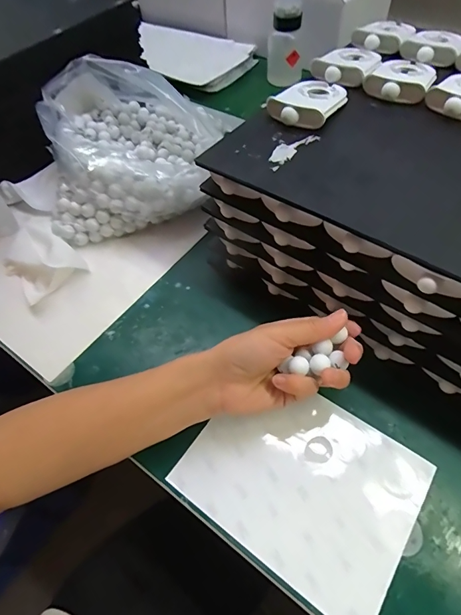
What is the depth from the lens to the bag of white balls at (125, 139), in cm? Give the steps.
Edge pixels: (39, 121), (241, 121)
Real size parallel to the image plane ≈ 25.0 cm
Size in the image = 241 − 39 = 202 px
Focal length ≈ 380 px
Distance = focal length × real size / size in the image = 380 × 25.0 / 202 = 47.0 cm
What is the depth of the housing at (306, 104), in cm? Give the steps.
Edge pixels: (269, 97), (340, 108)
Real size parallel to the image plane ≈ 6.8 cm
Size in the image = √((340 − 269)² + (108 − 97)²) = 72 px
Distance = focal length × real size / size in the image = 380 × 6.8 / 72 = 35.9 cm
